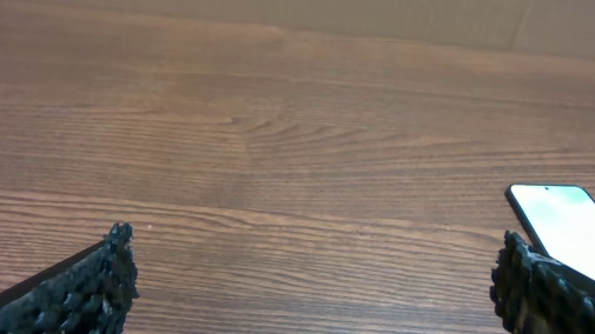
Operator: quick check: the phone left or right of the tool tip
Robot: right
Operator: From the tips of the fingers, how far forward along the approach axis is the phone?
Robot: 167mm
